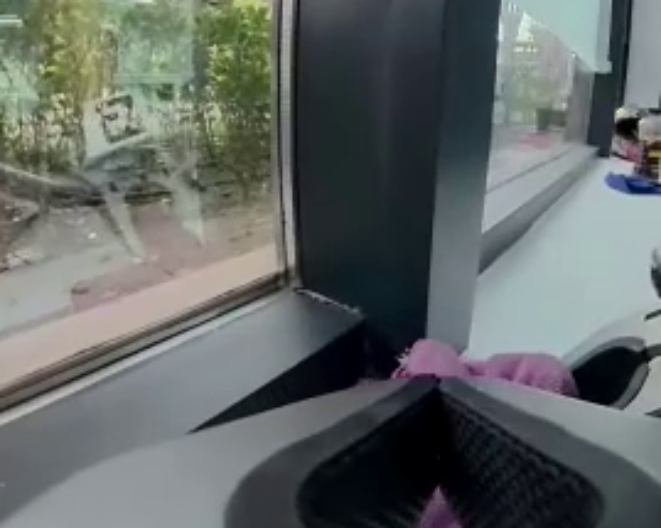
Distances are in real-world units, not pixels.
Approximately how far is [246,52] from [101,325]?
0.628 feet

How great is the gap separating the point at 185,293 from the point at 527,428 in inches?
9.00

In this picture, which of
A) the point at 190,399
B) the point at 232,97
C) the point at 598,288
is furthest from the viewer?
the point at 598,288

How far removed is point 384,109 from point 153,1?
0.485ft

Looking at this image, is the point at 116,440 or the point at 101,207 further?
the point at 101,207

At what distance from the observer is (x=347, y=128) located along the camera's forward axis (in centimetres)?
21.2

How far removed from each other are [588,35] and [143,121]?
1413mm

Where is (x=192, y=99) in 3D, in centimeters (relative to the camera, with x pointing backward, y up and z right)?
(-21.7, 9.7, -8.8)

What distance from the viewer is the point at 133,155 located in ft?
0.68

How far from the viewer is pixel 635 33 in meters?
1.47

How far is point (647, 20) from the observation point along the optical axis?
1.39 m

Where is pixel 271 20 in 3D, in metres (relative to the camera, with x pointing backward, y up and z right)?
(-0.227, 0.163, -0.048)

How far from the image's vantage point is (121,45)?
17.8 centimetres

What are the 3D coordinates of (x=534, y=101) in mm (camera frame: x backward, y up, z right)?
(-660, 345, 428)

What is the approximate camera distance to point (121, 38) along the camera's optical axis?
6.95 inches

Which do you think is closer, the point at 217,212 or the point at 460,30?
the point at 460,30

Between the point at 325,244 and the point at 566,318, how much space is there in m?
0.24

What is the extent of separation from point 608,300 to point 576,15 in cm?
95.6

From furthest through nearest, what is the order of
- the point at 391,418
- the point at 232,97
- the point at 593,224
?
the point at 593,224 > the point at 232,97 > the point at 391,418

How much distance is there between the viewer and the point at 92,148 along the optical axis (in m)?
0.19

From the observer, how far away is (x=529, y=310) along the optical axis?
0.33 m

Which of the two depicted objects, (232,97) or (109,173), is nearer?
(109,173)

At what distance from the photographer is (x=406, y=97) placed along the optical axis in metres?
0.18
